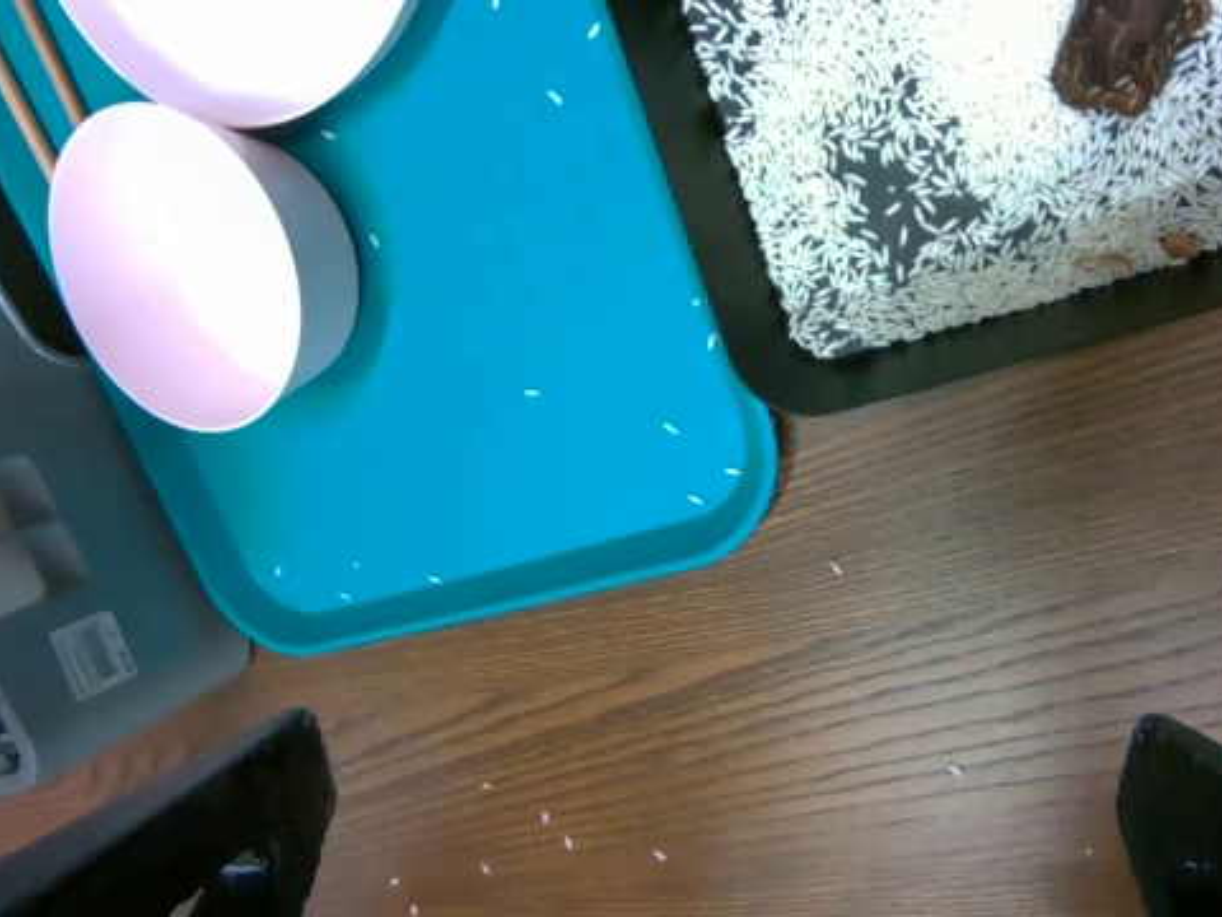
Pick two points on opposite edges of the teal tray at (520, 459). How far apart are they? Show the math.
Real size ~ 20.9 cm
Opposite edges: (321, 110), (520, 606)
Size in pixels = sqrt((520 - 321)**2 + (606 - 110)**2) = 534 px
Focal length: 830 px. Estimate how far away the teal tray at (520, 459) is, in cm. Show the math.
Distance = focal length * real size / size in pixels = 830 * 20.9 / 534 = 32.5 cm
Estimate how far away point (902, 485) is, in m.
0.293
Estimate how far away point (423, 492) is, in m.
0.356
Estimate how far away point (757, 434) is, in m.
0.290
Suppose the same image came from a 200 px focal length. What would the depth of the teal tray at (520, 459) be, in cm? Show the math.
Distance = focal length * real size / size in pixels = 200 * 20.9 / 534 = 7.8 cm
